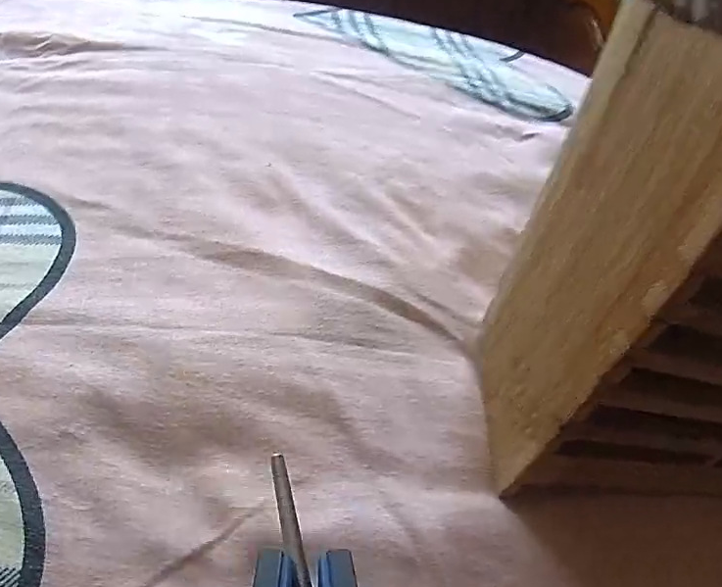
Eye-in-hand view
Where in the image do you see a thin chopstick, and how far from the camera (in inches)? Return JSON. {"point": [284, 505], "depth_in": 6.2}
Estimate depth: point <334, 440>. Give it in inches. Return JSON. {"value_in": 7.1}
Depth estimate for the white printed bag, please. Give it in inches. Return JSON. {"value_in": null}
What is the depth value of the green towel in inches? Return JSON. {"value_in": null}
